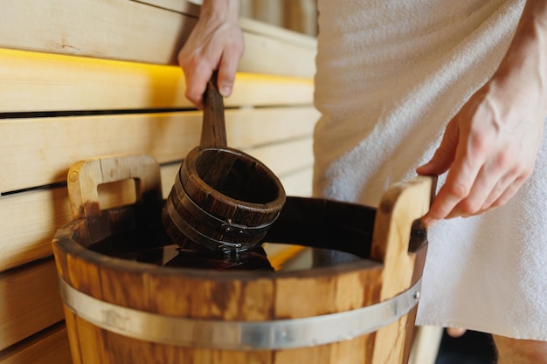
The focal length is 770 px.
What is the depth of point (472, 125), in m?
0.717
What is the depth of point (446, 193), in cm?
73.8
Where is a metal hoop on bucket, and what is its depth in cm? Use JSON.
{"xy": [240, 329], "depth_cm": 68.0}
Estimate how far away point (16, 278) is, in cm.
84.2
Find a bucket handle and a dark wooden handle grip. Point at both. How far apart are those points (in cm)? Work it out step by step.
Bucket handle: at (399, 230), depth: about 72.2 cm
Dark wooden handle grip: at (213, 116), depth: about 99.2 cm
Gap across the image: about 23.6 cm
Depth gap = 99.2 - 72.2 = 27.0 cm
Distance = sqrt(gap across the image^2 + depth gap^2) = sqrt(23.6^2 + 27.0^2) = 35.9 cm
